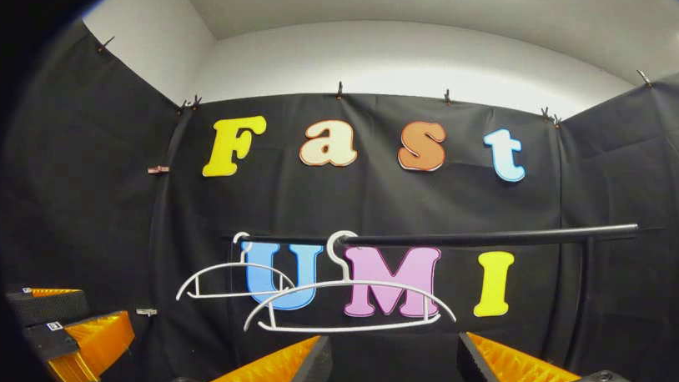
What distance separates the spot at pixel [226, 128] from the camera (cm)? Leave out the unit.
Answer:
112.8
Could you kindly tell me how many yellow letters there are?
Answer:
Two yellow letters.
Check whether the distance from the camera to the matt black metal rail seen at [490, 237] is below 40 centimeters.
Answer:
yes
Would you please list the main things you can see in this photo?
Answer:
I can see white hangers, a black rail, colourful letters, black cloth, small clips and orange and black gripper parts.
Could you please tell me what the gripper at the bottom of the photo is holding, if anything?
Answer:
The gripper does not appear to be holding anything.
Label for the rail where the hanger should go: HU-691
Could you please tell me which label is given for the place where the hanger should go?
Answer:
The label given is HU-691.
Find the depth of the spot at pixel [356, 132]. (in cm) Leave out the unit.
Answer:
111.0
